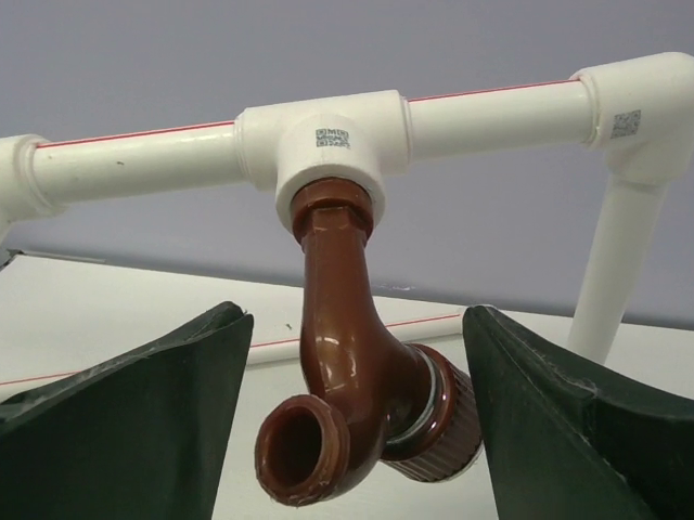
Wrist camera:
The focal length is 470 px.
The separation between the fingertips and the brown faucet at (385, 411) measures four centimetres.
